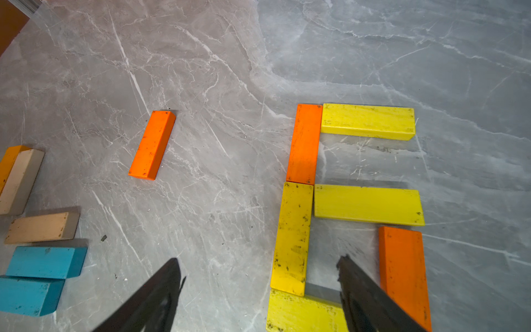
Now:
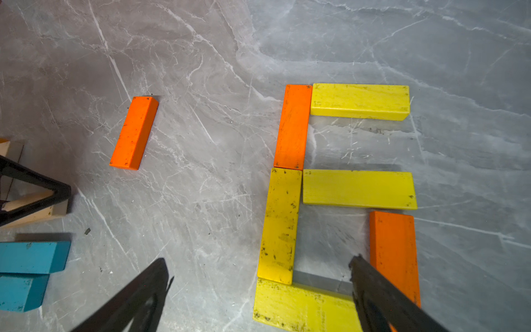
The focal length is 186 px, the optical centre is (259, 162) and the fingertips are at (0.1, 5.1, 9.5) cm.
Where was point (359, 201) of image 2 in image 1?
[369, 216]
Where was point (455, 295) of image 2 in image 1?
[464, 311]
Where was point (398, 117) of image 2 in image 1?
[404, 137]
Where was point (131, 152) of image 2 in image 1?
[150, 163]
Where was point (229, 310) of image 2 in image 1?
[242, 320]
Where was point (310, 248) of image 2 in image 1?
[321, 261]
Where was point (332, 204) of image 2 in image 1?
[342, 219]
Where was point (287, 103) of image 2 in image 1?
[299, 121]
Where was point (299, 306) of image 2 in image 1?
[311, 318]
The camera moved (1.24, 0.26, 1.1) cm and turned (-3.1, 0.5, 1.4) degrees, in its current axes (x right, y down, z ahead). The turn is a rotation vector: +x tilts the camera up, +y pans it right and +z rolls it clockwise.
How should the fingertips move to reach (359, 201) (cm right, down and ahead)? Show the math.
Same point in image 1: (369, 216)
Lens distortion: small
Corrected for the turn = (369, 216) rotated by (3.1, -0.5, -1.4) degrees = (366, 202)
Disparity in x = 366 - 359 = 7 px, too small to triangulate
Depth ~ 15.9 cm
Right of the camera ~ 8.5 cm
Down from the camera ~ 3.1 cm
Offset = (right, down, depth) - fingertips = (8.5, 3.1, 15.9) - (0.1, 5.1, 9.5) = (8.4, -2.0, 6.4) cm
Between the fingers? no
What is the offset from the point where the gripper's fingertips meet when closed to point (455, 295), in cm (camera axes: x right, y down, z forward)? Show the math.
Same point in image 1: (464, 311)
Lens distortion: small
Corrected for the turn = (464, 311) rotated by (3.1, -0.5, -1.4) degrees = (456, 289)
Disparity in y = 289 - 295 = -6 px, too small to triangulate
Depth ~ 14.1 cm
Right of the camera ~ 14.8 cm
Down from the camera ~ 9.4 cm
Offset = (right, down, depth) - fingertips = (14.8, 9.4, 14.1) - (0.1, 5.1, 9.5) = (14.7, 4.3, 4.6) cm
Between the fingers? no
